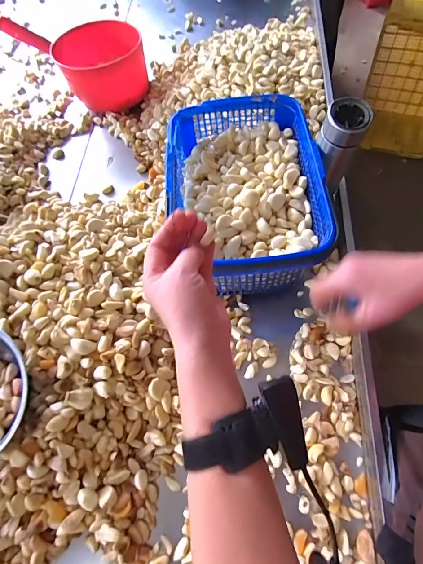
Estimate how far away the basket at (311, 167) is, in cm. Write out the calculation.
Opposite edges: (251, 95), (251, 294)
Real span ≈ 32.2 cm
Span in the image = 294 - 95 = 199 px
Focal length ≈ 320 px
Depth = focal length × real span / span in the image = 320 × 32.2 / 199 = 51.8 cm
